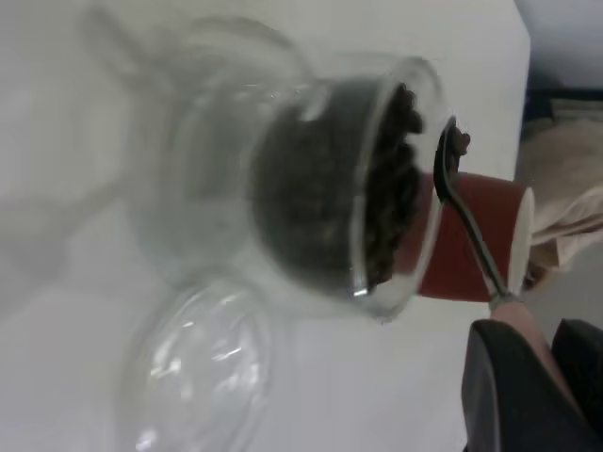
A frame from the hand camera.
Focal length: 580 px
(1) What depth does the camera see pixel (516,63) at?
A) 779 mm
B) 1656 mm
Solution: A
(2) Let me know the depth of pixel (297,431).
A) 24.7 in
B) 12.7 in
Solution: B
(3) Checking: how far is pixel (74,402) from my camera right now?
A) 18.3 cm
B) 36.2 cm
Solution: A
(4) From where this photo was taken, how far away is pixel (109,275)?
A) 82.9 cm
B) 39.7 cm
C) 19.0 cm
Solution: C
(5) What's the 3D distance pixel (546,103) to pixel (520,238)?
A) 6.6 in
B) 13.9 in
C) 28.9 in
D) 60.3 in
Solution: C
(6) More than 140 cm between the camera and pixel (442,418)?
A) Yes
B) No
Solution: B
